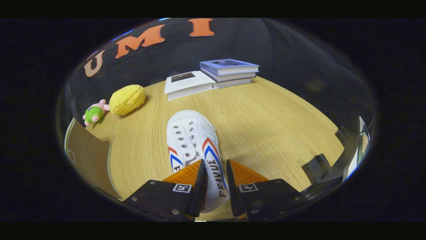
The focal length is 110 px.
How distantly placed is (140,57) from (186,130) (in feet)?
2.402

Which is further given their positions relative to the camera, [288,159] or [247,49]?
[247,49]

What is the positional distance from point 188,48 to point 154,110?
1.863 ft

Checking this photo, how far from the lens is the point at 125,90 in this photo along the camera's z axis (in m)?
0.274

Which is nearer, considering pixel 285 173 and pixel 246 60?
pixel 285 173

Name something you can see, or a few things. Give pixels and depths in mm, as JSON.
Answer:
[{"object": "light wooden table", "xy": [266, 126], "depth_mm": 219}]

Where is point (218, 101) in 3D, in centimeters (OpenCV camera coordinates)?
(0.5, -7.6, 31.0)

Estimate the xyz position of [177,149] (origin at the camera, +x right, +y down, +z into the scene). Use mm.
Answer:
(-56, 43, 151)

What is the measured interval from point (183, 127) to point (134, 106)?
278 mm

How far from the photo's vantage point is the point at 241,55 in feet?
2.187

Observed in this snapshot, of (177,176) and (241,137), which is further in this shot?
(241,137)

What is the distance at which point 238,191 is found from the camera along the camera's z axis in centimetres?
6.7

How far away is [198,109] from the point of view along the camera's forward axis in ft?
0.955

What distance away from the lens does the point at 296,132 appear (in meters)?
0.192

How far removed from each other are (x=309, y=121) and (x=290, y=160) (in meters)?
0.152

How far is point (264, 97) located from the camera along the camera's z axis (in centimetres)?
30.8

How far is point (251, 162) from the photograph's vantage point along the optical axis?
165 mm

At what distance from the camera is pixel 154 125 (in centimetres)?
26.8
